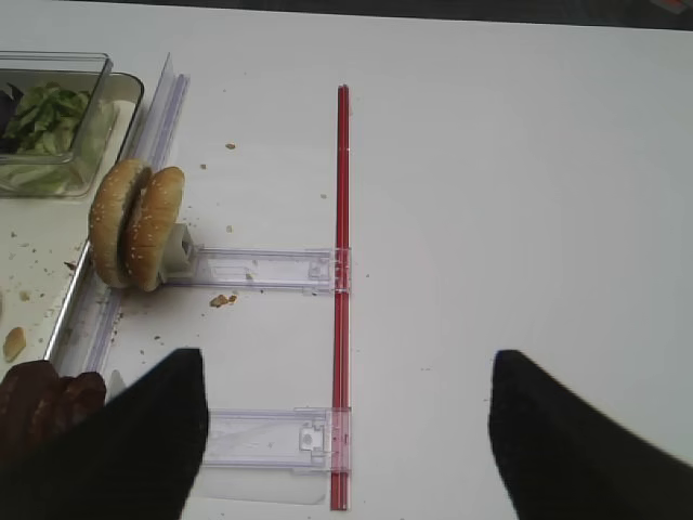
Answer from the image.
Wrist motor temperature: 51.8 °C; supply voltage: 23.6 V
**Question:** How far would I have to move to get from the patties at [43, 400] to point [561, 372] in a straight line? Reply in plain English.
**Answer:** distance from the patties at [43, 400] to point [561, 372] is roughly 31.8 centimetres

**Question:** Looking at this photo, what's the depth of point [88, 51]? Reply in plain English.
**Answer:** Relative to the camera, point [88, 51] sits at a depth of 56.0 centimetres.

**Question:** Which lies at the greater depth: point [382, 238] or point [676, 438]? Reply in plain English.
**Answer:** Of point [382, 238] and point [676, 438], the more distant from the viewpoint is point [382, 238].

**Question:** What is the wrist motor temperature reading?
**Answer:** The wrist motor temperature reads 51.8 °C.

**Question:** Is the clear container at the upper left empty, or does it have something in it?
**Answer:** It has leafy greens in it

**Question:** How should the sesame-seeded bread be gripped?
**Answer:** Gently, without squashing it

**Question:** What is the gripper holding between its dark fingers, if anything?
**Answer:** The gripper isn't holding anything between its fingers.

